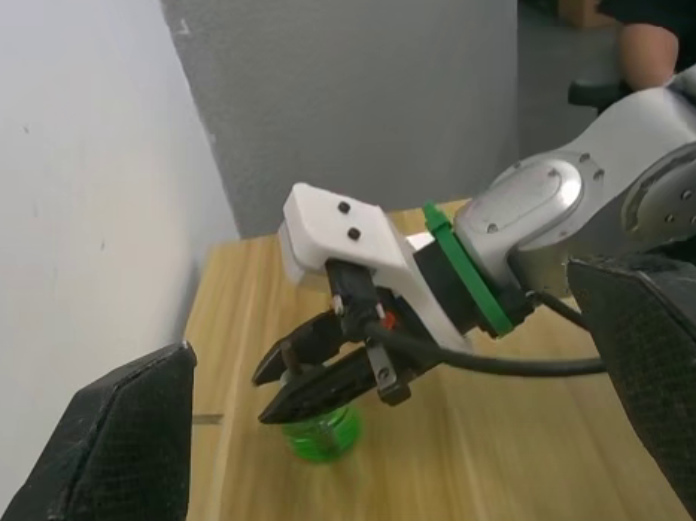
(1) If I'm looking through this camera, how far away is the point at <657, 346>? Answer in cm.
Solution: 7.8
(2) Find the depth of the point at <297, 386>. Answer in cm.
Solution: 28.0
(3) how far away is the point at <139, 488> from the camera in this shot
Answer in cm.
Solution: 7.5
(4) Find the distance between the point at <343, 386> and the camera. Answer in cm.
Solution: 27.1
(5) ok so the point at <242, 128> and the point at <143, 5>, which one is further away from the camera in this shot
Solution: point at <242, 128>
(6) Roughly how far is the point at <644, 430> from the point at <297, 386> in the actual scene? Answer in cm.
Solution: 21.0
